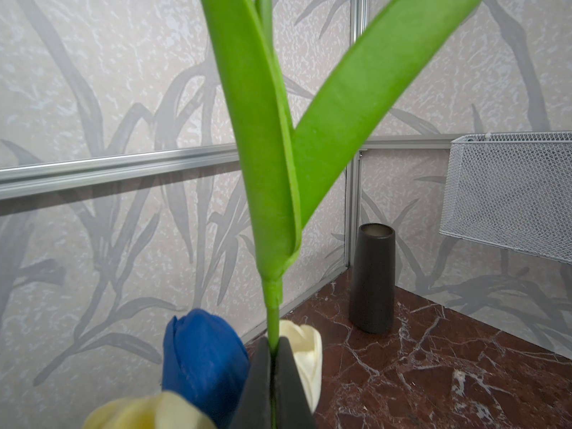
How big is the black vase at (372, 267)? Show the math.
Physical span ≈ 22.1 cm
Opposite edges: (370, 332), (375, 223)
Apparent span = √((375 - 370)² + (332 - 223)²) = 109 px
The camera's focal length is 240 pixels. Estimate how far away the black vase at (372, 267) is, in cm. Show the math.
Distance from the camera = focal length · physical span / apparent span = 240 · 22.1 / 109 = 48.7 cm
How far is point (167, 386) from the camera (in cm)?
8.8
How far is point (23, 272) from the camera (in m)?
0.305
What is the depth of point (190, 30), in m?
0.382
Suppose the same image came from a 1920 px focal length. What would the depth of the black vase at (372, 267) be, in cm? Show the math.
Distance from the camera = focal length · physical span / apparent span = 1920 · 22.1 / 109 = 389.3 cm
